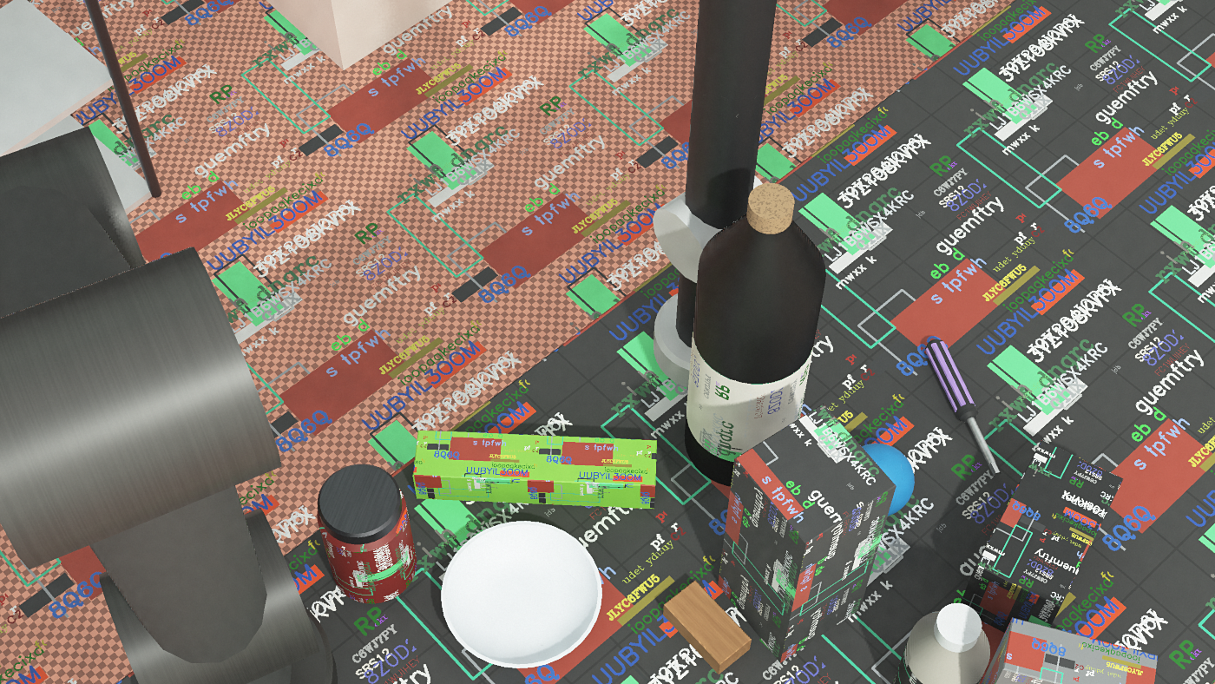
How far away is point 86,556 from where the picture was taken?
238.0 centimetres

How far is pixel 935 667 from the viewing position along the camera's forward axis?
1.212 metres

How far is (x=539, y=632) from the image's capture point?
4.359ft

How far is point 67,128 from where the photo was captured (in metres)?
2.764

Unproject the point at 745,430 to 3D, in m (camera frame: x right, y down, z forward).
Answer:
(0.103, 0.065, 1.325)

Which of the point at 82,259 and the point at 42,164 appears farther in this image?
the point at 42,164

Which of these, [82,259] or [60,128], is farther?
[60,128]

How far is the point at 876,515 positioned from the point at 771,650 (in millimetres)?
176

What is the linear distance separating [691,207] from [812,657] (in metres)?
0.345

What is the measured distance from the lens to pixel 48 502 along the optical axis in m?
0.720

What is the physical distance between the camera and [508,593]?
1346mm

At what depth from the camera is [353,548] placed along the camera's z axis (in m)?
1.265

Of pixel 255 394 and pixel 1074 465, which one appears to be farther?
pixel 1074 465

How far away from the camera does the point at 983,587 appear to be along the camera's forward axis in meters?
1.299

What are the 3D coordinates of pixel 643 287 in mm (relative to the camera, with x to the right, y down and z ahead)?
(30, -46, 1503)

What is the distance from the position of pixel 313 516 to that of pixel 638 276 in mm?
594

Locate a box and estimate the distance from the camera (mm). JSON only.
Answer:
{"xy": [1040, 539], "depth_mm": 1292}

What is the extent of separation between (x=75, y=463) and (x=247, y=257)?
1962 millimetres
